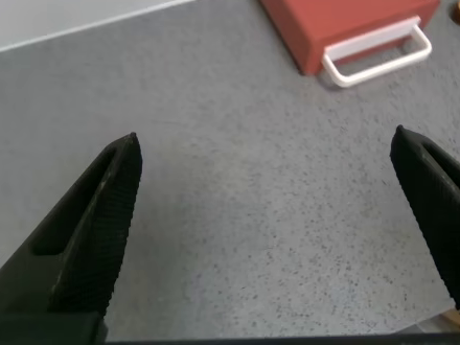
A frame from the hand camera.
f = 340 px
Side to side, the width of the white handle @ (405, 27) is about 0.060 metres.
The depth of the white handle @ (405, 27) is 0.470 metres.
